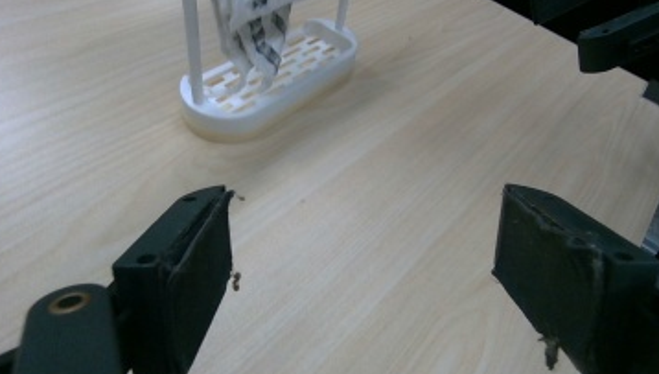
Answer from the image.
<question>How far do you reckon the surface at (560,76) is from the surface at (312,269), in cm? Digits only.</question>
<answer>35.2</answer>
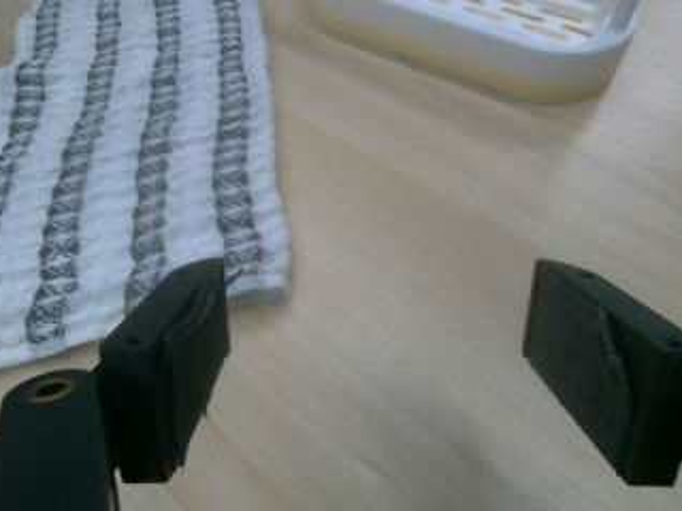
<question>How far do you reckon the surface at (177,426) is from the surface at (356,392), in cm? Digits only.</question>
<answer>7.8</answer>
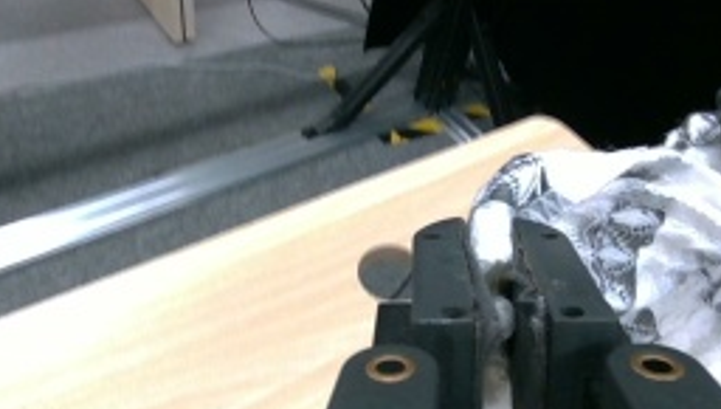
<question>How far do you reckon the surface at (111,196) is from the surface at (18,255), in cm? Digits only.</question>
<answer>19.4</answer>
